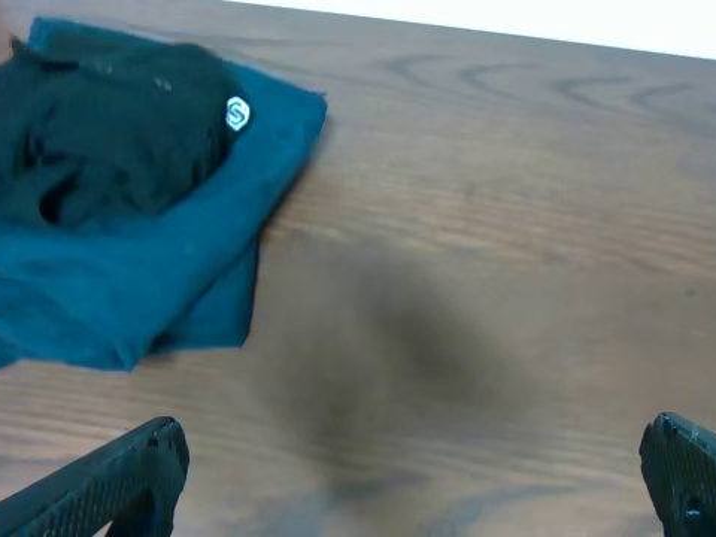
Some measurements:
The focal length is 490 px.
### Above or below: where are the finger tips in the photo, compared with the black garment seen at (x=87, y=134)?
The finger tips appear below the black garment seen at (x=87, y=134) in the photo.

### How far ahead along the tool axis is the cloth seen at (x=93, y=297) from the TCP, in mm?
Measured along the approach axis, the fingertips are short of the cloth seen at (x=93, y=297) by 169 mm.

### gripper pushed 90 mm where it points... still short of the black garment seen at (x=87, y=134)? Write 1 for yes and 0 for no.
1

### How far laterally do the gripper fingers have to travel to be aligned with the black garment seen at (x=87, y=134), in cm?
To be in line with the black garment seen at (x=87, y=134), the fingertips should slide 20.0 cm to the left.

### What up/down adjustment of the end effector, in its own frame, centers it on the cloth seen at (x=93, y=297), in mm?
The TCP, moving up or down in the tool frame to center on the cloth seen at (x=93, y=297), needs to go 64 mm down.

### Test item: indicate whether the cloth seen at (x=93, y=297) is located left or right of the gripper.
To grasp the cloth seen at (x=93, y=297), the jaws have to slide left.

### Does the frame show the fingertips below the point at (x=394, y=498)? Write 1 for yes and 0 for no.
0.

